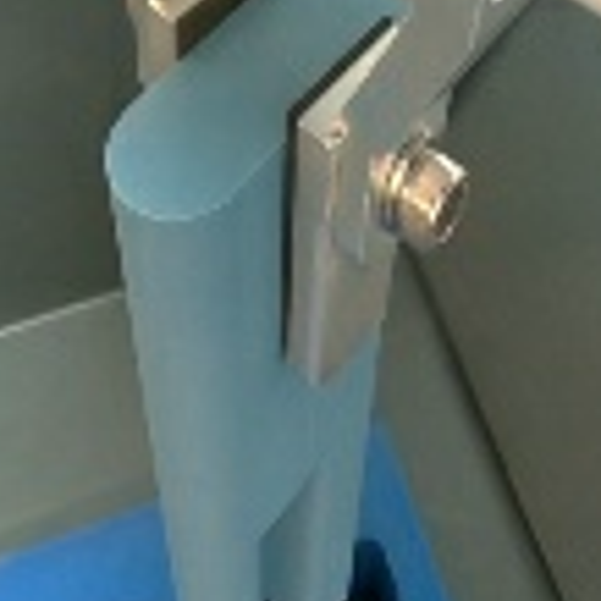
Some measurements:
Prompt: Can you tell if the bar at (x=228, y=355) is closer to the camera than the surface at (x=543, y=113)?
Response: Yes.

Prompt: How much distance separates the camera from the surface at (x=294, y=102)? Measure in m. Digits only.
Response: 0.128

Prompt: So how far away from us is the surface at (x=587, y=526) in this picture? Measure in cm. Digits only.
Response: 33.4

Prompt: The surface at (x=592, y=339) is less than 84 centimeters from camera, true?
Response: Yes.

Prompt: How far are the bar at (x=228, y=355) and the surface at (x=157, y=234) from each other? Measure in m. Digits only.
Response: 0.024

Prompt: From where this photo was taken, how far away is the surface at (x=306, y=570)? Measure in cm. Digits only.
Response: 21.5

